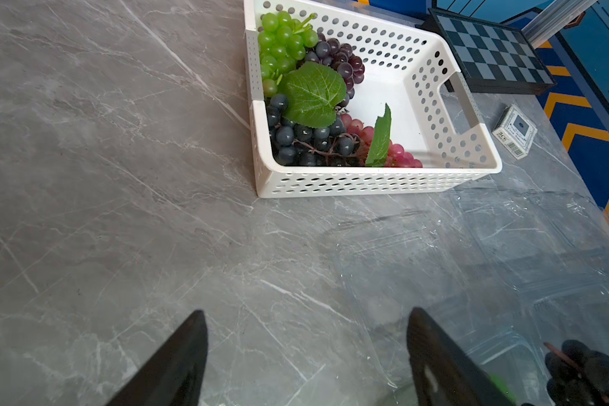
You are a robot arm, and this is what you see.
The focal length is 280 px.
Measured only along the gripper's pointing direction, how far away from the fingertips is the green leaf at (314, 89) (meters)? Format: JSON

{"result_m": 0.235}

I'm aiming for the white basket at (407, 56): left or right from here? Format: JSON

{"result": "right"}

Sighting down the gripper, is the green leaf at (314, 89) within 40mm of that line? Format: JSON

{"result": true}

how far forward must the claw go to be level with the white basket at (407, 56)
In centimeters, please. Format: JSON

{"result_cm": 39.6}

